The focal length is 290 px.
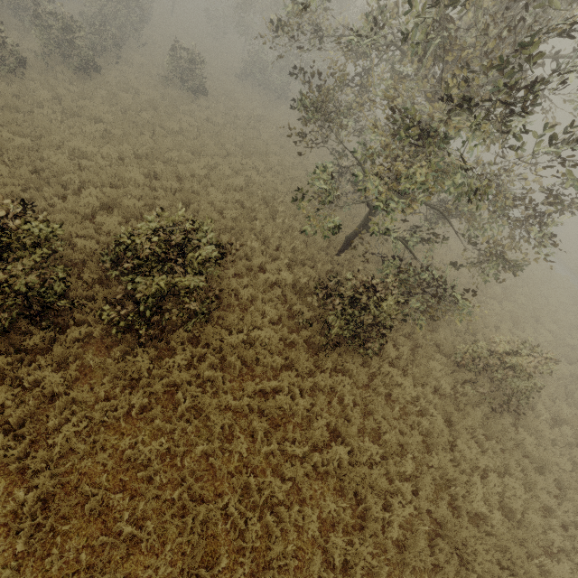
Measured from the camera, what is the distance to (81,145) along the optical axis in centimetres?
1098

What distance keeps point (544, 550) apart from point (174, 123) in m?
20.7

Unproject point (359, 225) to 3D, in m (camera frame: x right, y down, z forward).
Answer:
(2.84, -2.55, 11.57)

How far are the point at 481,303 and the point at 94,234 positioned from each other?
55.6 ft

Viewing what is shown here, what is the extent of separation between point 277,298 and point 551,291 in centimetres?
1949

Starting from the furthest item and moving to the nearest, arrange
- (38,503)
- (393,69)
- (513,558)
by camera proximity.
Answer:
(393,69) → (513,558) → (38,503)

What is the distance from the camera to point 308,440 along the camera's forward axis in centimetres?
714

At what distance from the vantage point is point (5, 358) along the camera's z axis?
18.4 feet

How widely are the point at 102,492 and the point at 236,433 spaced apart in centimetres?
261

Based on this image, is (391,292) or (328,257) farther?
(328,257)

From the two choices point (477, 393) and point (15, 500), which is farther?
point (477, 393)

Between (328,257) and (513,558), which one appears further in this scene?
(328,257)

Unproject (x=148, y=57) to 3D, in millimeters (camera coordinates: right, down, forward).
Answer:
(-10402, -17158, 21406)

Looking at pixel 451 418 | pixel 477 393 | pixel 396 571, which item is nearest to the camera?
pixel 396 571

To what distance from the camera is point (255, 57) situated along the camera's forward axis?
82.9 feet

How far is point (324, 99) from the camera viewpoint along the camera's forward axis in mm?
8586

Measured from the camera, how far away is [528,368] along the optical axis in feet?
29.6

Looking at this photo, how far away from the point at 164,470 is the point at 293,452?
2713 mm

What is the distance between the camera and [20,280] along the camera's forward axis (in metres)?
5.17

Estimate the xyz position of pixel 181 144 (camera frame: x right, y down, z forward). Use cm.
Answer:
(-513, -691, 1386)

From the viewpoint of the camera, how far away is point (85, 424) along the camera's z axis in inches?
211

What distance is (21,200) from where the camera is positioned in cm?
631

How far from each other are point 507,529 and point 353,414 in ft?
14.6
